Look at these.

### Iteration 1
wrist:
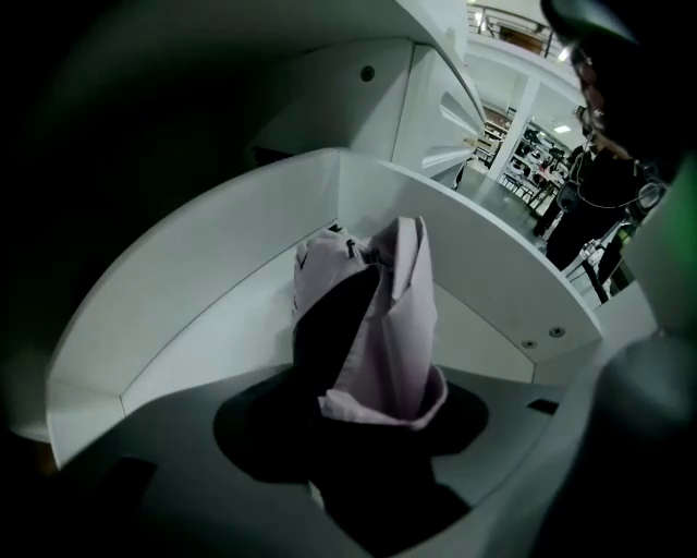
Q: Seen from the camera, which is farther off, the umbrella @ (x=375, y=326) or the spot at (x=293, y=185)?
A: spot at (x=293, y=185)

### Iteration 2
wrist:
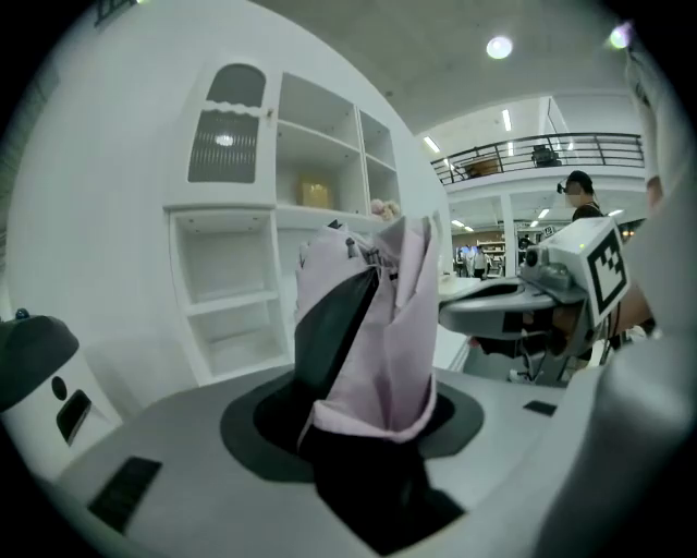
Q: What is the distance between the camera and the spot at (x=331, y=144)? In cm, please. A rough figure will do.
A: 56
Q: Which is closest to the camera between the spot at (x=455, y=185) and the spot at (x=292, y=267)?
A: spot at (x=292, y=267)
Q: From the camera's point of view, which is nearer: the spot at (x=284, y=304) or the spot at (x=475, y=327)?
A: spot at (x=475, y=327)
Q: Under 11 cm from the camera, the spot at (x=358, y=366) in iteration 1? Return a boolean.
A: True
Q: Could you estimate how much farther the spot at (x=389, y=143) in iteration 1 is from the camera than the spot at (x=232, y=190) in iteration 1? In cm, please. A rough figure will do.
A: 4
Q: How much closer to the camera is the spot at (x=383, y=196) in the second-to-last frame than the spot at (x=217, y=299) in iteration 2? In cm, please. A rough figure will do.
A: 38
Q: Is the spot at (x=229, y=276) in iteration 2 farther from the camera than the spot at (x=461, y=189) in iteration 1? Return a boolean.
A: False
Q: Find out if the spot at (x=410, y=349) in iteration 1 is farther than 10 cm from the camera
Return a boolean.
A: False
